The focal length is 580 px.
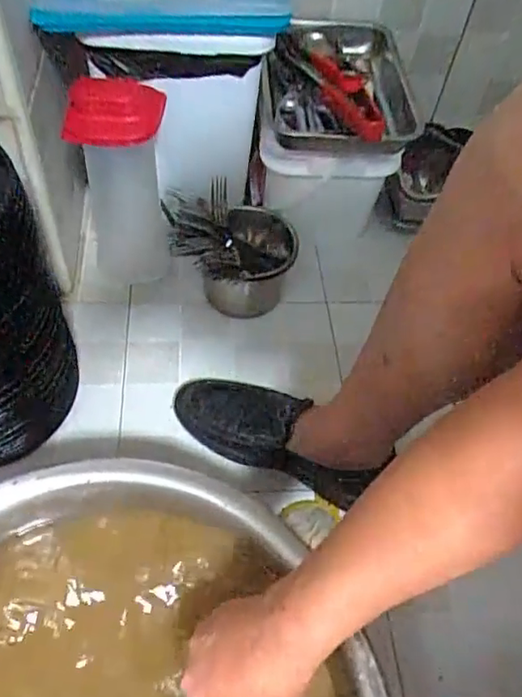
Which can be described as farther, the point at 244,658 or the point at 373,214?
the point at 373,214

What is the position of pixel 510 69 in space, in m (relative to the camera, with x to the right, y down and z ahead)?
(0.458, -0.516, 1.087)

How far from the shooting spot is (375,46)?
95.6 cm

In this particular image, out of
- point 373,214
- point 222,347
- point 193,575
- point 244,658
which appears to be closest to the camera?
point 244,658

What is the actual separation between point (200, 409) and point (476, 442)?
439mm

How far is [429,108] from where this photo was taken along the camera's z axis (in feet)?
3.679

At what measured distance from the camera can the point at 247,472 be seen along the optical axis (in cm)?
72.2

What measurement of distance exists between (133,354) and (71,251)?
8.67 inches

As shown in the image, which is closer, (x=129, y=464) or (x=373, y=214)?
(x=129, y=464)

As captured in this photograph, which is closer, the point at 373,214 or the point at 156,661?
the point at 156,661

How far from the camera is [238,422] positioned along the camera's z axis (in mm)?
726

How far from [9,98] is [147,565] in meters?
0.496

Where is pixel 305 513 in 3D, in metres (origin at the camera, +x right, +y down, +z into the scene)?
(0.052, 0.196, 0.693)

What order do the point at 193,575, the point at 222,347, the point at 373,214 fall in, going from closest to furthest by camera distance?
1. the point at 193,575
2. the point at 222,347
3. the point at 373,214

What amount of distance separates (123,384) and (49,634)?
0.356 m

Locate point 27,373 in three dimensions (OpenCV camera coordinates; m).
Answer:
(-0.278, 0.030, 0.667)

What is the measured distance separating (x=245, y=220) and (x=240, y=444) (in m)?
0.340

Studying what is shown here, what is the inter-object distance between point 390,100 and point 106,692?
1004 millimetres

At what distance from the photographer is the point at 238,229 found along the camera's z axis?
871 mm

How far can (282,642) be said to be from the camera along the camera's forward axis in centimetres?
38.8

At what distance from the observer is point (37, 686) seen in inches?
19.08

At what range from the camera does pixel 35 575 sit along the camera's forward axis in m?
0.521

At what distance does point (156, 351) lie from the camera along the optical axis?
0.823 metres
